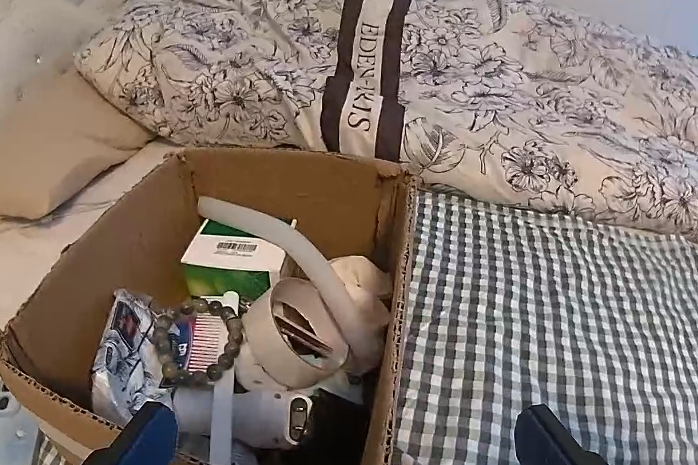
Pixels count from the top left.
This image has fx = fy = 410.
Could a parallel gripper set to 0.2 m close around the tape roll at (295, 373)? yes
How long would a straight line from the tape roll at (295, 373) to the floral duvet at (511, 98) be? distance from the tape roll at (295, 373) to the floral duvet at (511, 98) is roughly 62.5 cm
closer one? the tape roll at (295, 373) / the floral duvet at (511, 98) Checking the tape roll at (295, 373) against the floral duvet at (511, 98), the one with less depth is the tape roll.
